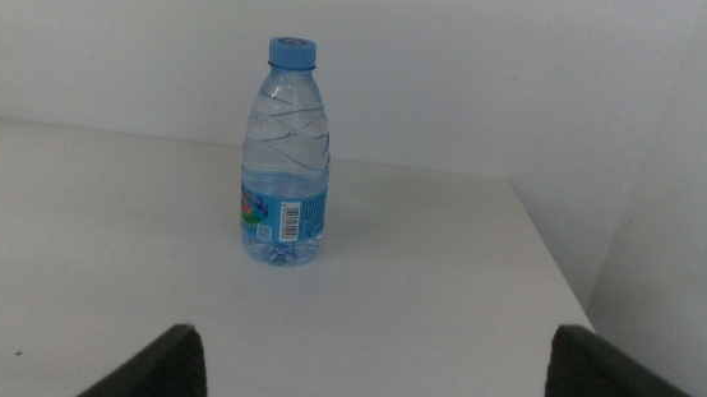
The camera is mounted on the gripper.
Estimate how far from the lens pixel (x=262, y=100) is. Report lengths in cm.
41.4
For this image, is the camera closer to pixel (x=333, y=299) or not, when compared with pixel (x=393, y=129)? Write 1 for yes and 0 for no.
1
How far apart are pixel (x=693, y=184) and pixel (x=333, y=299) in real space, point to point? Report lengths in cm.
38.4
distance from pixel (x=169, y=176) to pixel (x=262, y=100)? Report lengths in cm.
20.4
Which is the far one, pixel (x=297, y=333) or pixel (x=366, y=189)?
pixel (x=366, y=189)
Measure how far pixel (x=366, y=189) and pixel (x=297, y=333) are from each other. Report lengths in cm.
25.4
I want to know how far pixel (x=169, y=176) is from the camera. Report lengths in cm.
57.3
